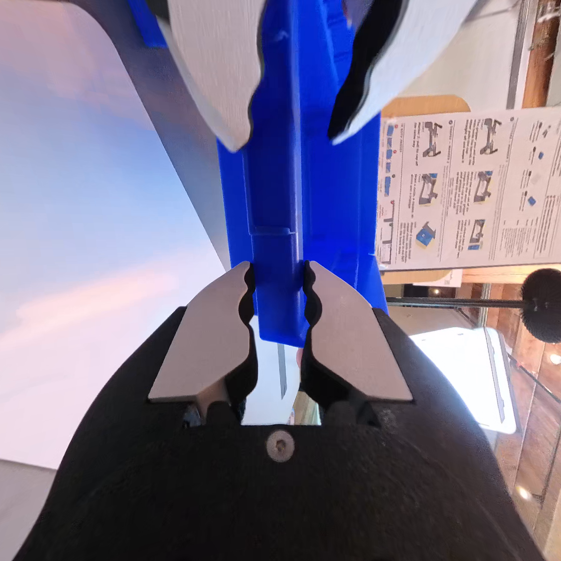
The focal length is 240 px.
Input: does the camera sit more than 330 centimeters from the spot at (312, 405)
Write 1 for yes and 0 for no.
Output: 1
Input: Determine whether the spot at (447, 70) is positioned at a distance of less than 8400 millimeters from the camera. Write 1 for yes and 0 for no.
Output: 1
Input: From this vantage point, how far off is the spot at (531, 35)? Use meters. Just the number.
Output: 2.954
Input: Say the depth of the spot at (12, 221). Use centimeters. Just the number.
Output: 12.8
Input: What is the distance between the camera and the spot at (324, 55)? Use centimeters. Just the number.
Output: 19.9
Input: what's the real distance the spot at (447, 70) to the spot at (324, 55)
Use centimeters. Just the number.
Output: 506.7
